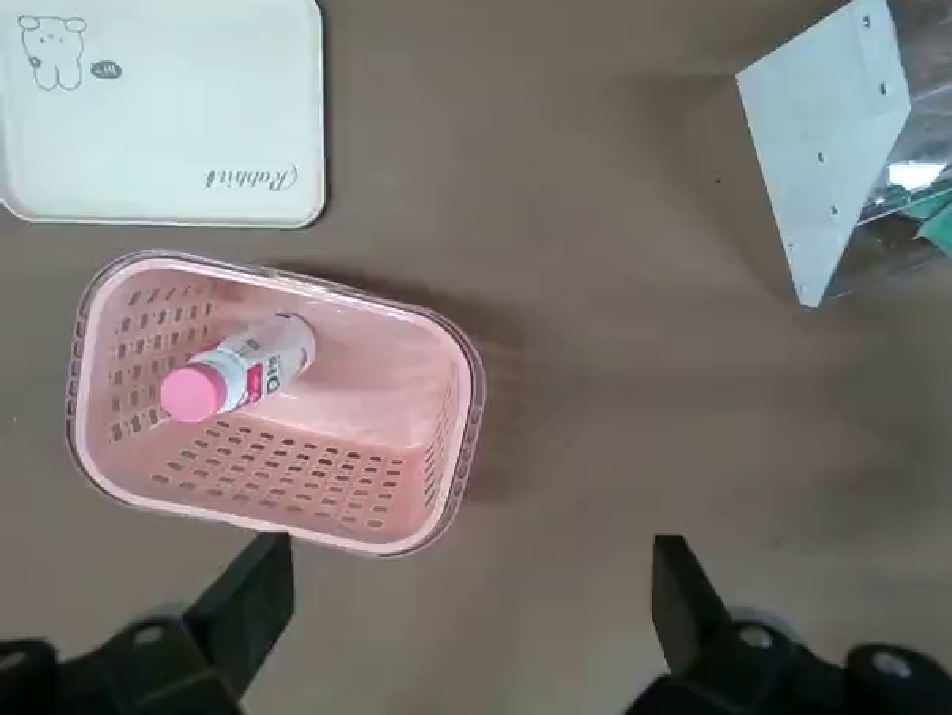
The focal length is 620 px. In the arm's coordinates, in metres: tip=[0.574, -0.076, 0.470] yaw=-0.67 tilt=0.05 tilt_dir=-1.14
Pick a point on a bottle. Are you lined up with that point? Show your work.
Bottle: pixel (238, 370)
Going straight down, the gripper lands at: (486, 324)
Error right in the image ≈ -0.179 m
Error up in the image ≈ -0.011 m
Image right, in the arm's axes = (cos(yaw), sin(yaw)) = (cos(-0.67), sin(-0.67)) = (0.784, -0.621)
Image up, in the arm's axes = (-sin(yaw), cos(yaw)) = (0.621, 0.784)
Move = error right × image right + error up × image up = -0.179 × (0.784, -0.621) + (-0.011) × (0.621, 0.784) = (-0.147, 0.103) m
New position = tip + move = (0.574, -0.076) + (-0.147, 0.103) = (0.427, 0.027) m
Distance to move = √((-0.147)² + 0.103²) = 0.179 m
Lined up (within 0.02 m)? 0.179 ≥ 0.02, so no
